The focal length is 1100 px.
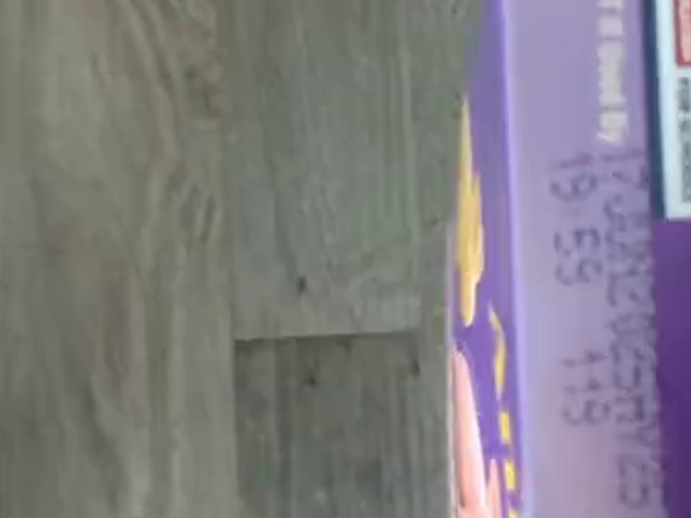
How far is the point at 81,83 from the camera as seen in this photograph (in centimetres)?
50.3

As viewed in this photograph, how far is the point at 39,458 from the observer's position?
1.609 feet

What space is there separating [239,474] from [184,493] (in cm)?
2.5

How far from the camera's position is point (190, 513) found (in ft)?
1.599

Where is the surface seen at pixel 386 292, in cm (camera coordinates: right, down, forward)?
(1.8, 1.5, 49.3)

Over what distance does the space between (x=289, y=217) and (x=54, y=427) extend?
13.6 cm

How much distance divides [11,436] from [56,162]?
12.1cm

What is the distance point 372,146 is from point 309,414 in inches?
4.83

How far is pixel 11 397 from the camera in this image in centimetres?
49.3

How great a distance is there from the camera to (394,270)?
494 millimetres

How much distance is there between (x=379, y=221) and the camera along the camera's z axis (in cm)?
49.6

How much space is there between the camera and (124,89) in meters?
0.503

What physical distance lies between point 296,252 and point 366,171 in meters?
0.048

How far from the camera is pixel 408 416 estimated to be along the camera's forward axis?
488mm

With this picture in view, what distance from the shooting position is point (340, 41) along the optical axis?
50.2 centimetres

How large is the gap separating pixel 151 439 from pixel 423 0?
0.230 metres

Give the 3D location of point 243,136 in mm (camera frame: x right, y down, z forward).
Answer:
(-46, -55, 500)

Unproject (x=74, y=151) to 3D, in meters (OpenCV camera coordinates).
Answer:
(-0.120, -0.048, 0.501)
